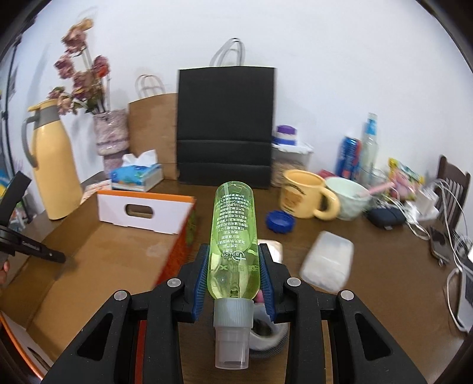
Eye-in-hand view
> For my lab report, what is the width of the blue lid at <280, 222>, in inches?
I'd say 2.1 in.
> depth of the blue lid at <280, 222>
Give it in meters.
I'd estimate 0.323 m.
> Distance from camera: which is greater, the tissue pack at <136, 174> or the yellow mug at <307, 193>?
The tissue pack, it's more distant.
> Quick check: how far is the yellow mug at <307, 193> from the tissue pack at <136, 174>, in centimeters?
Close to 41.8 cm.
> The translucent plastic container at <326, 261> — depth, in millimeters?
The translucent plastic container at <326, 261> sits about 207 mm away.
